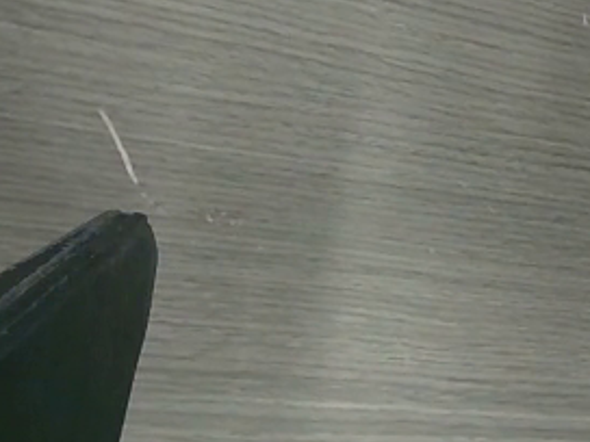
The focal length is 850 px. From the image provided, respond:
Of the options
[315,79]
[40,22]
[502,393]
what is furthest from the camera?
[502,393]

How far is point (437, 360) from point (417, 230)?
45mm

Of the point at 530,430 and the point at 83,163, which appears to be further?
the point at 530,430

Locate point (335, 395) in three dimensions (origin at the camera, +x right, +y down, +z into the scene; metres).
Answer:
(0.014, 0.056, 0.281)

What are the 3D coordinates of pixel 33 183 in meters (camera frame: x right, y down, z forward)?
(-0.074, -0.011, 0.253)

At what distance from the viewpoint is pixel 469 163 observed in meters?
0.287

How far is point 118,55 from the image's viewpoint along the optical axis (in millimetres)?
255

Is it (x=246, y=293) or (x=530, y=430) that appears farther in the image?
(x=530, y=430)

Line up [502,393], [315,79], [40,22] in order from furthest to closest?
1. [502,393]
2. [315,79]
3. [40,22]

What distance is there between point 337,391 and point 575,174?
0.372 ft

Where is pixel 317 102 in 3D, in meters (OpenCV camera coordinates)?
(0.008, -0.038, 0.272)

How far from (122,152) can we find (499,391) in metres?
0.151

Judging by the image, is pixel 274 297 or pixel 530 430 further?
pixel 530 430

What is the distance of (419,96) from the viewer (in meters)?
0.280

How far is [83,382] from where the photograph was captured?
0.409ft

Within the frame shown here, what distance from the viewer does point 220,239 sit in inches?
10.54

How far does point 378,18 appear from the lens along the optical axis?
27.4 cm

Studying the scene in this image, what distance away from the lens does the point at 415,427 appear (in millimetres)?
289

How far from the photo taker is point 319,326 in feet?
0.912

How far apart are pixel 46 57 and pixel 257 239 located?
8.2 cm

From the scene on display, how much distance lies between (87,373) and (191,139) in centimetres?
14.4

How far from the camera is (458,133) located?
285 mm

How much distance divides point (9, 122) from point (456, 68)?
0.141 meters
